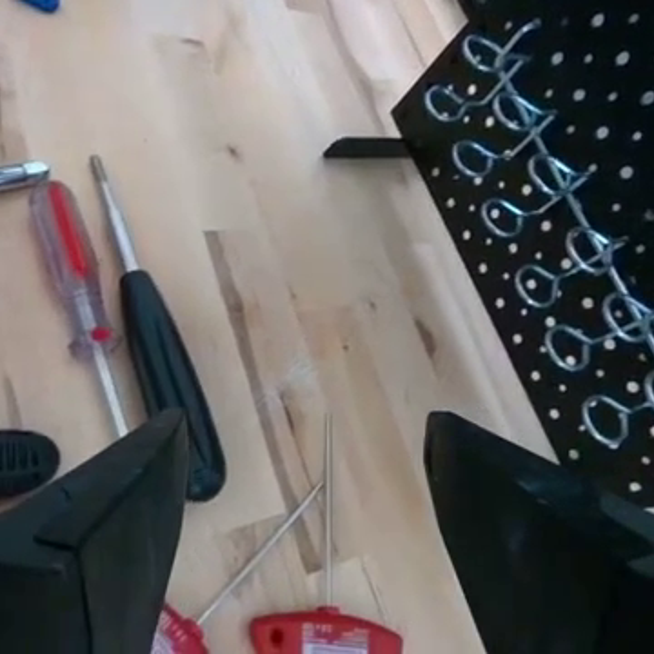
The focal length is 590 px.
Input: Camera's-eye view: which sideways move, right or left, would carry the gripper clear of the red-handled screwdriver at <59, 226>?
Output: Right.
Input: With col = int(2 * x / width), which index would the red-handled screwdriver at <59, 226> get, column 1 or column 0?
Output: Column 0.
